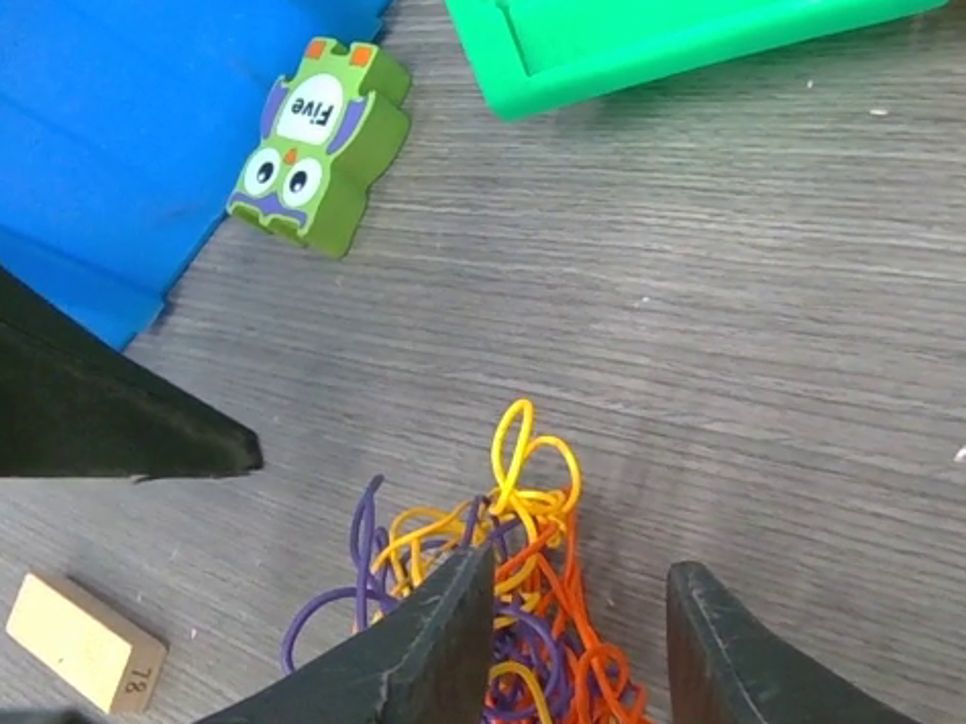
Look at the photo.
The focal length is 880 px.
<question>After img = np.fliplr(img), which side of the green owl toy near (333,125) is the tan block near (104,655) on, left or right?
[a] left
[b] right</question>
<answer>b</answer>
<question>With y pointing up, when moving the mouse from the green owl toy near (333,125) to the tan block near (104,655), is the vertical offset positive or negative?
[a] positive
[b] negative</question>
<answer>b</answer>
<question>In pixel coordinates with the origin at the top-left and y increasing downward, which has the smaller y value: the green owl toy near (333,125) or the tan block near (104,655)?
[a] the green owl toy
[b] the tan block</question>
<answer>a</answer>
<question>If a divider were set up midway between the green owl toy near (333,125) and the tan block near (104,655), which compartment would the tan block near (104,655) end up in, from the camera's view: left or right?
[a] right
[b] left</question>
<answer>b</answer>
